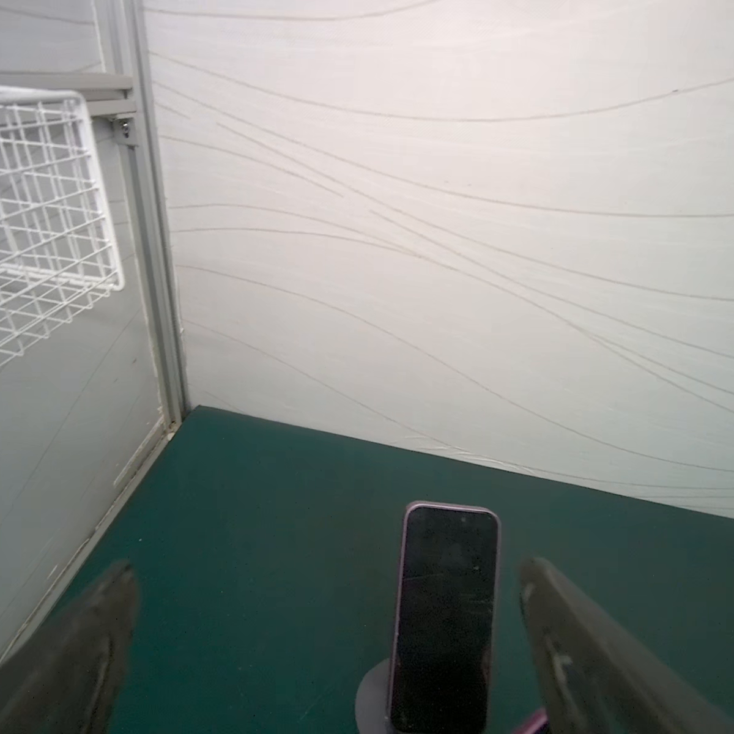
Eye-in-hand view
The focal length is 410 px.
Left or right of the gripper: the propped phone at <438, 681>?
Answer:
right
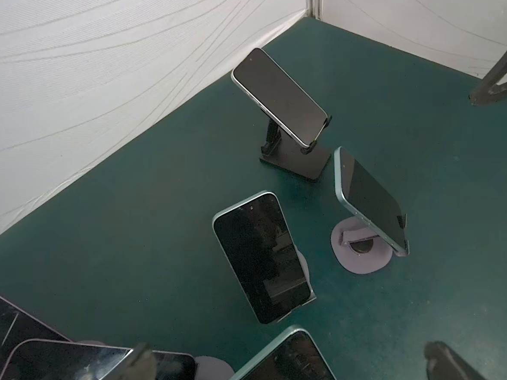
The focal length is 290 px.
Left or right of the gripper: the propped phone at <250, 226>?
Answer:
left
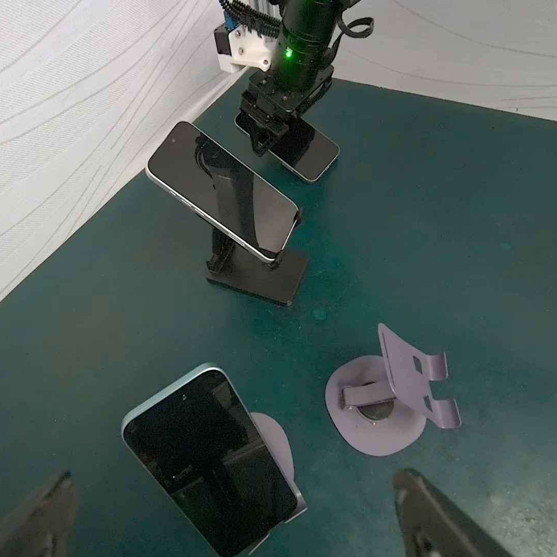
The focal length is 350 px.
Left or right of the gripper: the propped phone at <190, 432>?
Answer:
left
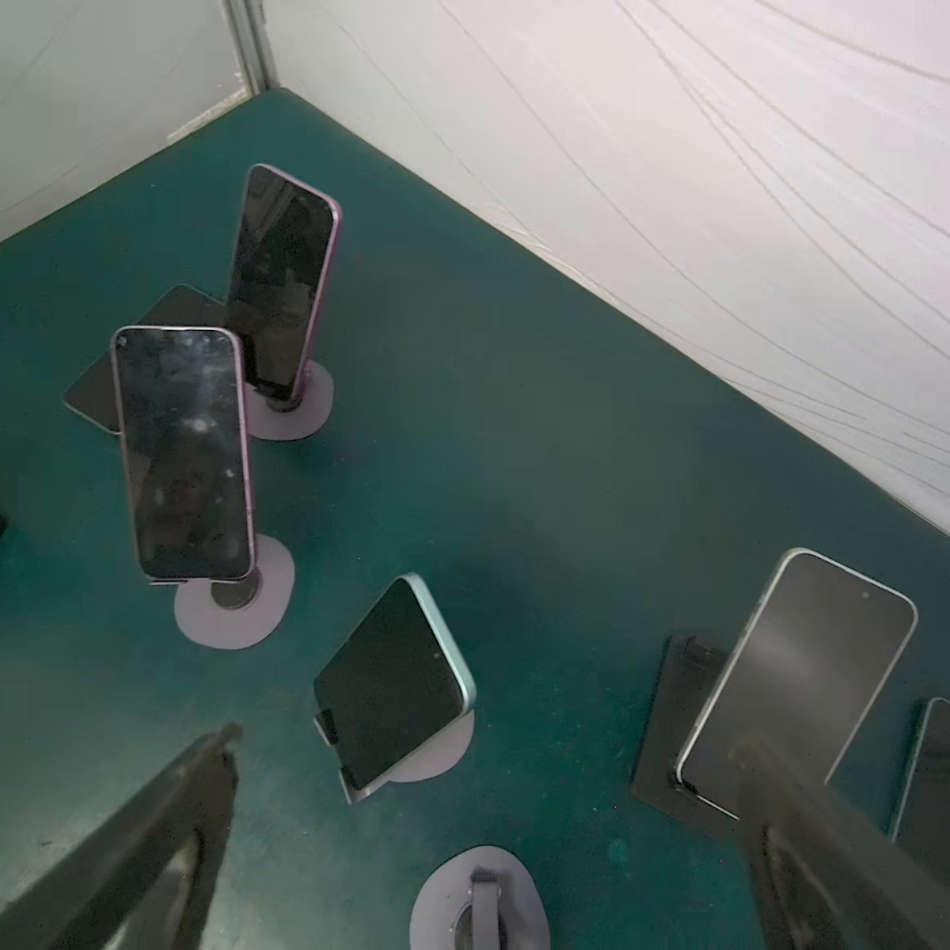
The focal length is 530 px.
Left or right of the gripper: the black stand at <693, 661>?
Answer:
right
